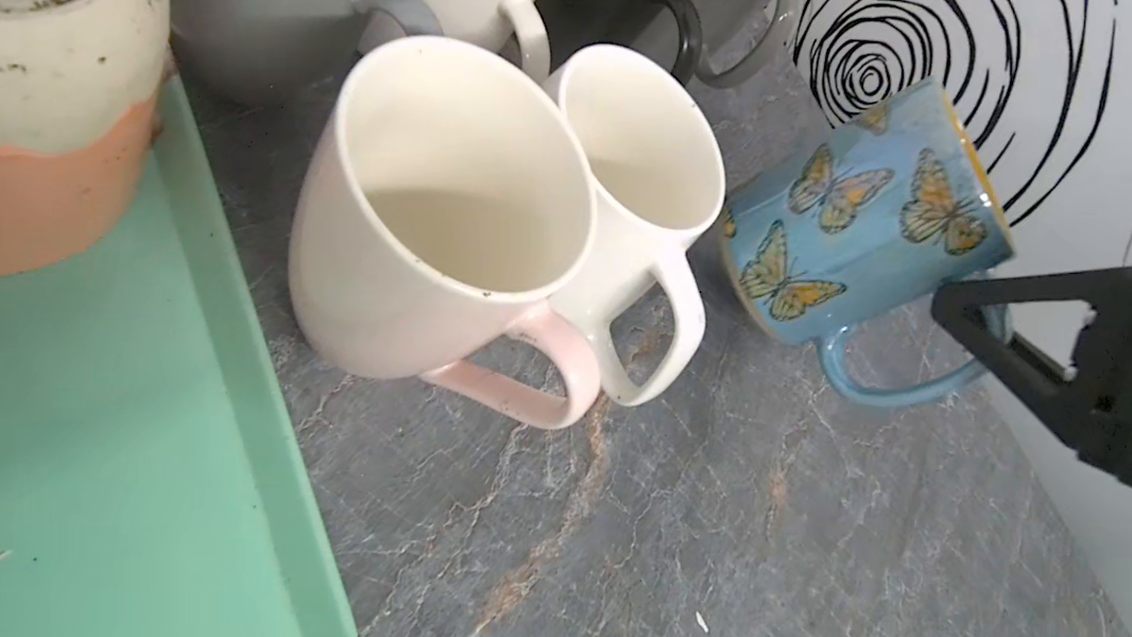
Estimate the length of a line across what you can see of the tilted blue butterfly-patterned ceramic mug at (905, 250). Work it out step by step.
Physical size ≈ 11.4 cm
Edges: (762, 329), (997, 201)
Size in pixels = sqrt((997 - 762)^2 + (329 - 201)^2) = 268 px
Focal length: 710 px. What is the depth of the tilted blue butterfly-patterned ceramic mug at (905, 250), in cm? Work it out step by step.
Distance = focal length * physical size / size in pixels = 710 * 11.4 / 268 = 30.2 cm
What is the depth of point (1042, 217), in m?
0.535
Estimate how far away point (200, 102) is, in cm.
27.2
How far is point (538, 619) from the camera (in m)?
0.269
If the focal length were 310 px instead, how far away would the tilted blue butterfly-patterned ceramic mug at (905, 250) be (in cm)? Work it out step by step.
Distance = focal length * physical size / size in pixels = 310 * 11.4 / 268 = 13.2 cm
